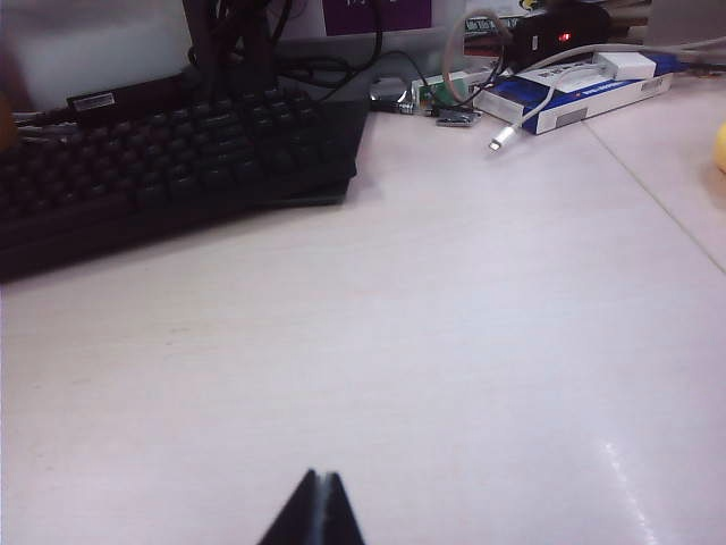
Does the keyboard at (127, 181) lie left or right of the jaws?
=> left
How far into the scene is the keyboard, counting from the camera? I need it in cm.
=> 38.0cm
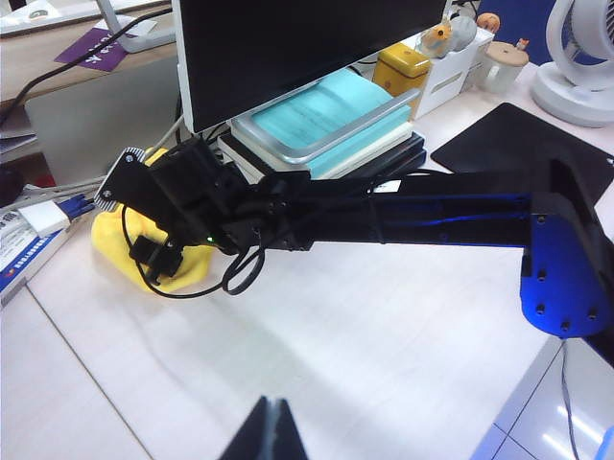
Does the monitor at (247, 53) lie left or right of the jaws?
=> left
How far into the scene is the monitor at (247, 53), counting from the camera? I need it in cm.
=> 47.0cm
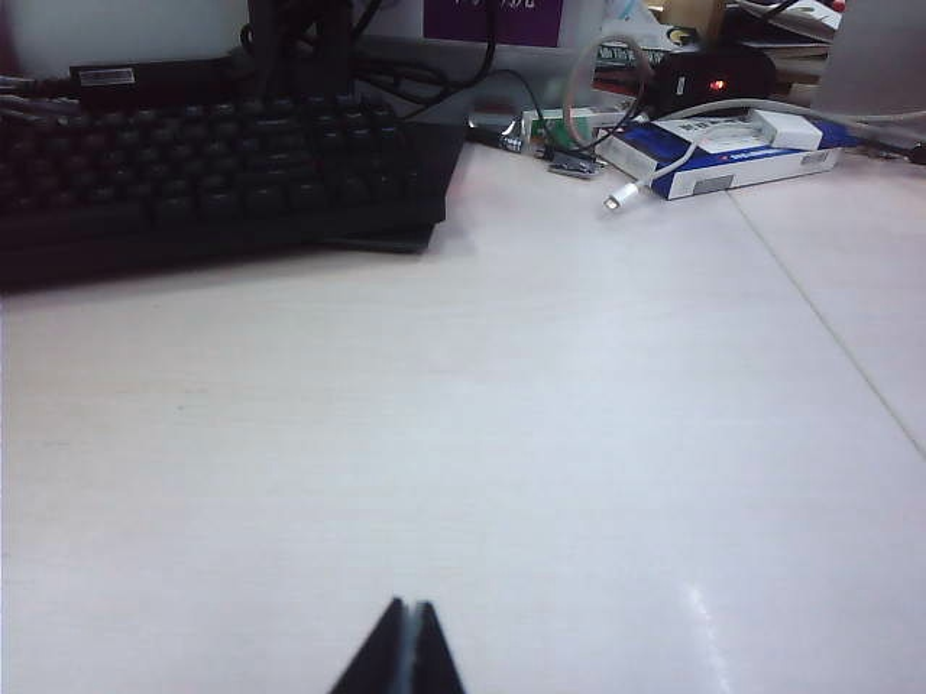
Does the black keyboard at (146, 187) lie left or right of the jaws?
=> left
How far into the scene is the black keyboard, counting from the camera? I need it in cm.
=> 36.7cm
